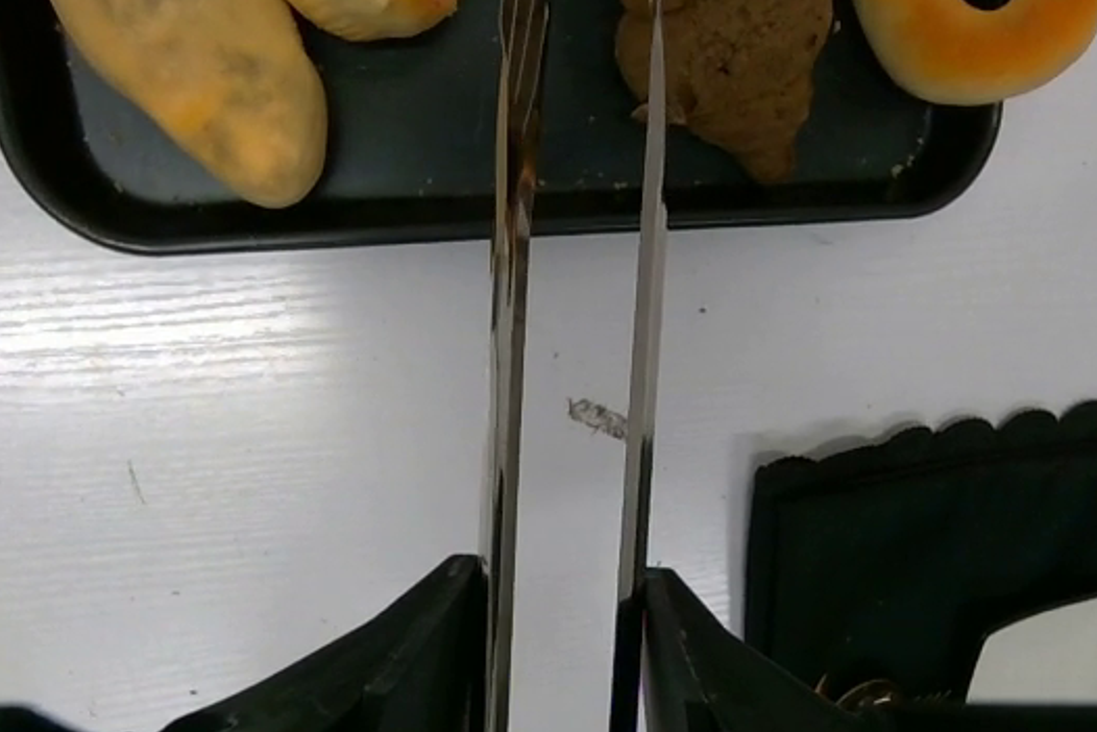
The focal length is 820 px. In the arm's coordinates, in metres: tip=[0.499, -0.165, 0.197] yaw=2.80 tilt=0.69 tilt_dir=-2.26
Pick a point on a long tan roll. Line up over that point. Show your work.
Long tan roll: pixel (197, 71)
Going straight down, the gripper lands at: (452, 423)
Offset right in the image ≈ -0.074 m
Offset up in the image ≈ 0.110 m
Image right, in the arm's axes = (cos(yaw), sin(yaw)) = (cos(2.80), sin(2.80)) = (-0.942, 0.335)
Image up, in the arm's axes = (-sin(yaw), cos(yaw)) = (-0.335, -0.942)
Move = offset right × image right + offset up × image up = -0.074 × (-0.942, 0.335) + 0.110 × (-0.335, -0.942) = (0.033, -0.128) m
Target = tip + move = (0.499, -0.165) + (0.033, -0.128) = (0.532, -0.293) m
Length of the move = √(0.033² + (-0.128)²) = 0.132 m
Lined up already (within 0.02 m)? 0.132 ≥ 0.02, so no
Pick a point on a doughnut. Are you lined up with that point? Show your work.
Doughnut: pixel (987, 19)
Going straight down, the gripper lands at: (452, 423)
Offset right in the image ≈ 0.175 m
Offset up in the image ≈ 0.141 m
Image right, in the arm's axes = (cos(yaw), sin(yaw)) = (cos(2.80), sin(2.80)) = (-0.942, 0.335)
Image up, in the arm's axes = (-sin(yaw), cos(yaw)) = (-0.335, -0.942)
Move = offset right × image right + offset up × image up = 0.175 × (-0.942, 0.335) + 0.141 × (-0.335, -0.942) = (-0.212, -0.074) m
Target = tip + move = (0.499, -0.165) + (-0.212, -0.074) = (0.287, -0.239) m
Length of the move = √((-0.212)² + (-0.074)²) = 0.225 m
Lined up (within 0.02 m)? 0.225 ≥ 0.02, so no
